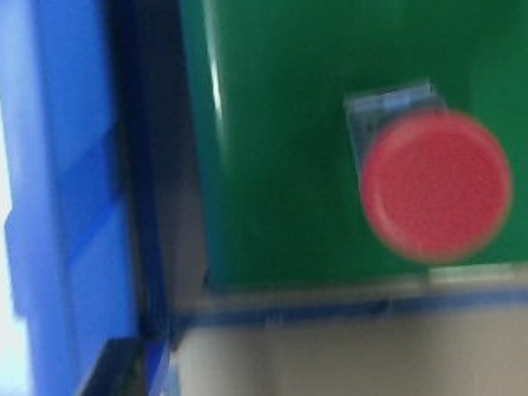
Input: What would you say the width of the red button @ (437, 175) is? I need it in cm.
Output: 4.2
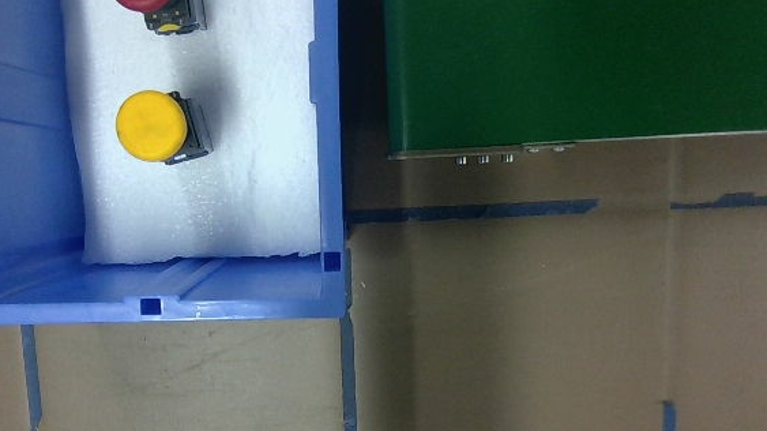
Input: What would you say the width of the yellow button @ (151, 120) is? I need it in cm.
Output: 3.9
